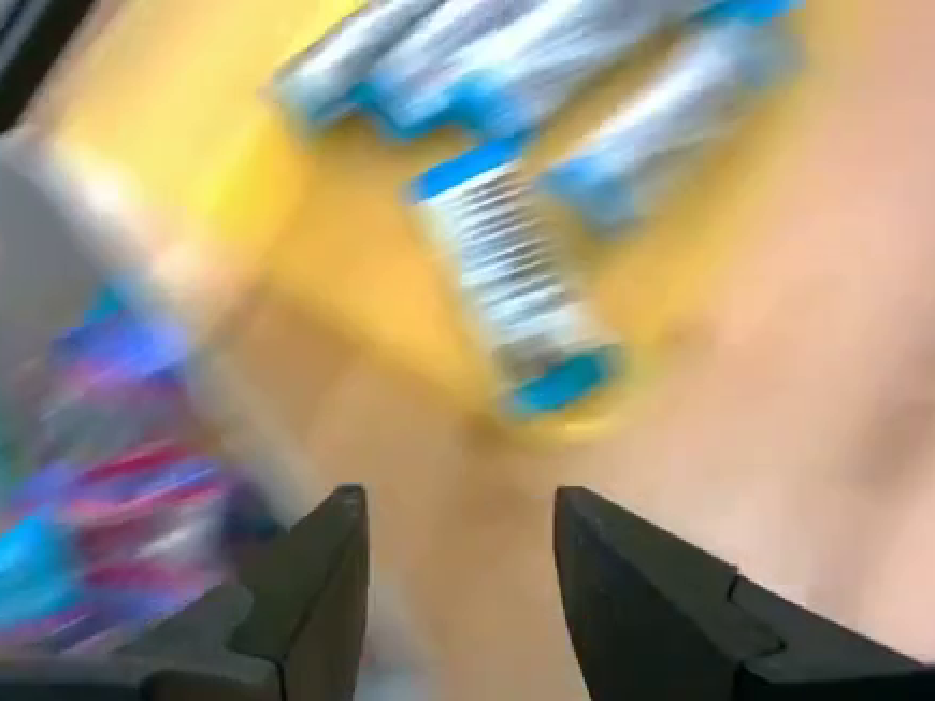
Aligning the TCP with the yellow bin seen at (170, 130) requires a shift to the left.
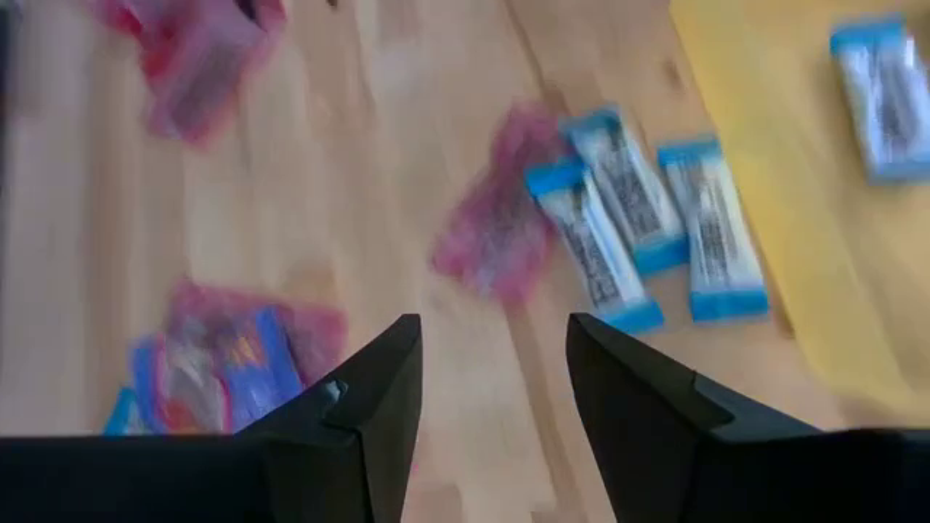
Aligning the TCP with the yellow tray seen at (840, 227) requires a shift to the right.
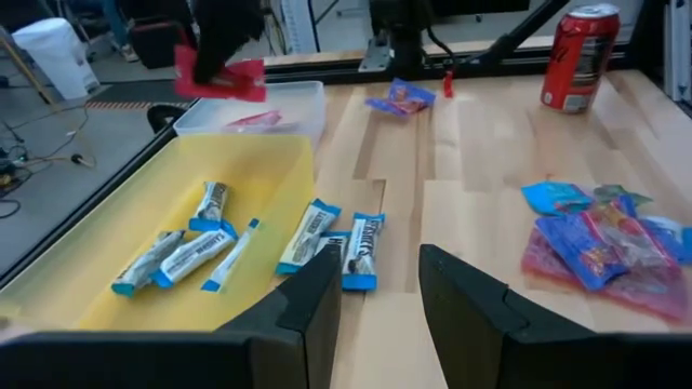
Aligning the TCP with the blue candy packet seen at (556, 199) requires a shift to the right.
